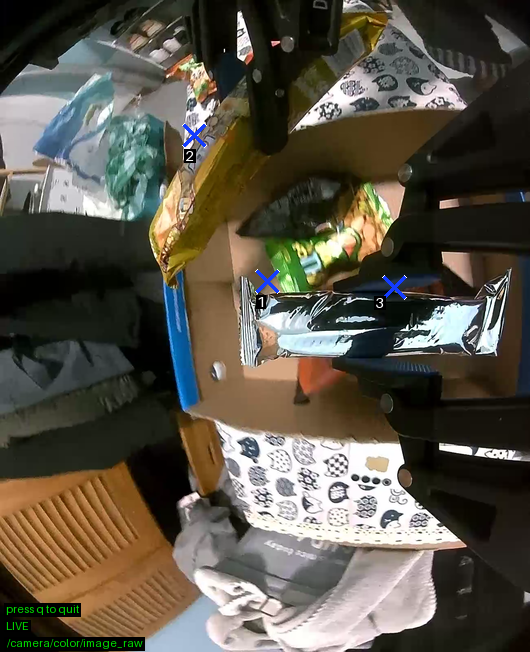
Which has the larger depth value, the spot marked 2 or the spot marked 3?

the spot marked 2

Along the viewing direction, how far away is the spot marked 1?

approximately 30 centimeters

